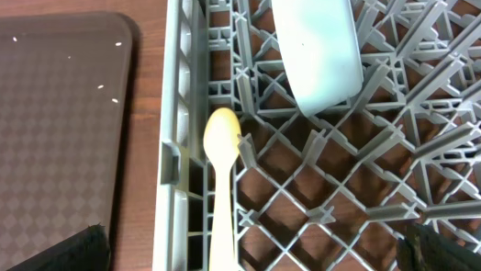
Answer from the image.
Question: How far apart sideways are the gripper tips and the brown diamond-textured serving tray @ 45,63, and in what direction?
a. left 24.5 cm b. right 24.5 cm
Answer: a

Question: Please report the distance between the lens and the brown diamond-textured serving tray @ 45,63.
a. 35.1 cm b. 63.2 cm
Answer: a

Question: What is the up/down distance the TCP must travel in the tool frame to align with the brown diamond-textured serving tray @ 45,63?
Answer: Up 0.9 cm.

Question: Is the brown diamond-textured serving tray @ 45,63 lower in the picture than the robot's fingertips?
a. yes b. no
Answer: b

